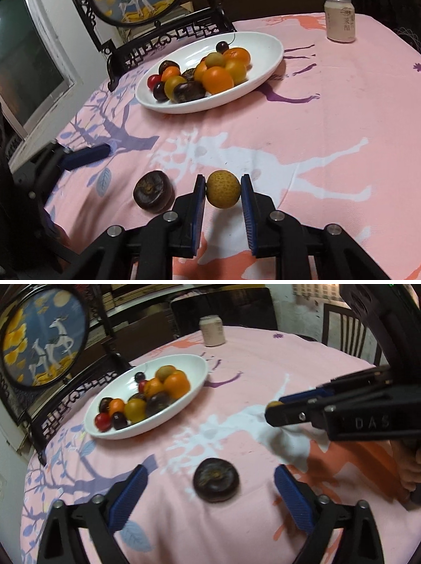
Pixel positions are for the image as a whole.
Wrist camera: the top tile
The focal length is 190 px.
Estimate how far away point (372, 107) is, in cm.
16.5
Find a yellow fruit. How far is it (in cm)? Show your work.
Position in the image: (223, 189)
Opposite edges: (223, 170), (223, 209)
Size in the image = 209 - 170 = 39 px
Real size ~ 2.5 cm
Distance = focal length * real size / size in the image = 190 * 2.5 / 39 = 12.2 cm
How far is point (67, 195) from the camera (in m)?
0.213
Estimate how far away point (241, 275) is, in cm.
10.4
